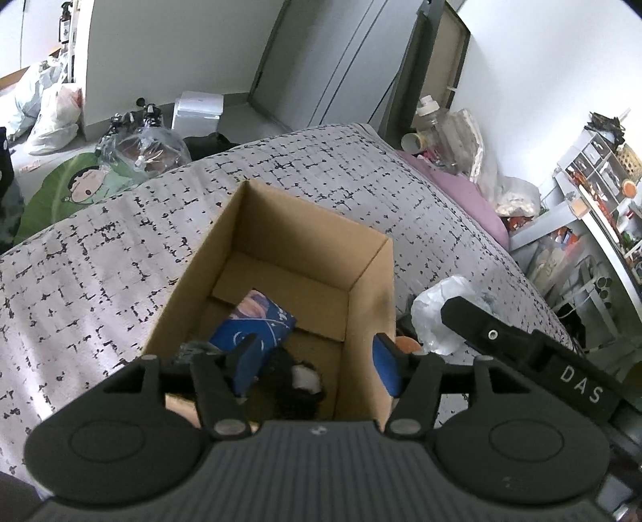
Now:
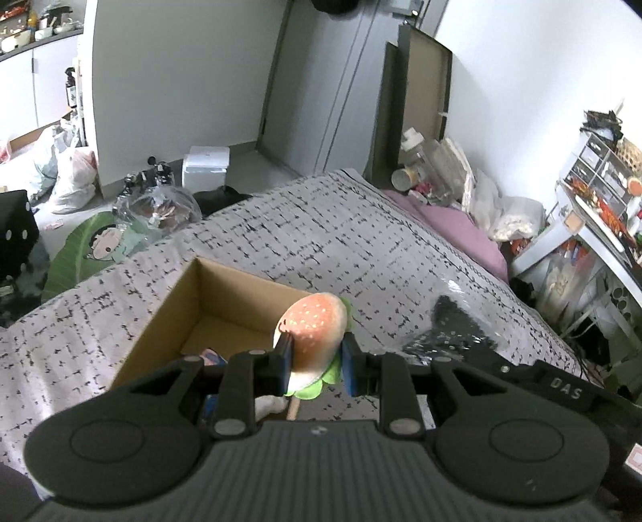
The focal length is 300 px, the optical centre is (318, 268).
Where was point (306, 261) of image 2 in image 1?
[337, 205]
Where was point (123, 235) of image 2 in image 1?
[105, 178]
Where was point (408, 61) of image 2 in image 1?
[437, 31]
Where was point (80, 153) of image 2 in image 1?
[66, 89]
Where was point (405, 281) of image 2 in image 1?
[430, 238]
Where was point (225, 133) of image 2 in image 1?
[219, 82]
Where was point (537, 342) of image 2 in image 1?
[539, 313]
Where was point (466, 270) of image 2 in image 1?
[478, 237]
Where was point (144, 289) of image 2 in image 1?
[160, 221]
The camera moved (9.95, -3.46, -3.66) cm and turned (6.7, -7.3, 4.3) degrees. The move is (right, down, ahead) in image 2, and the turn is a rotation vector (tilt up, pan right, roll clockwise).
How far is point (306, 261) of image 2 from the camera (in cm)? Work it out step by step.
Same point in image 1: (337, 205)
Lens distortion: small
With the camera's turn undone = (337, 205) rotated by (-6.7, 7.3, -4.3) degrees = (372, 238)
Parallax in x = 372 - 306 = 66 px
Pixels from centre = 372 - 318 = 54 px
Depth = (focal length × move right - pixels from centre × move ahead) / parallax = (300 × 9.95 - 54 × (-3.66)) / 66 = (2985 - (-197.64)) / 66 = 3182.64 / 66 = 48.2 cm
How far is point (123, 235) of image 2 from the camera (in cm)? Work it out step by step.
Same point in image 1: (105, 178)
Lens distortion: too large to triangulate
Estimated depth ≈ 96.6 cm
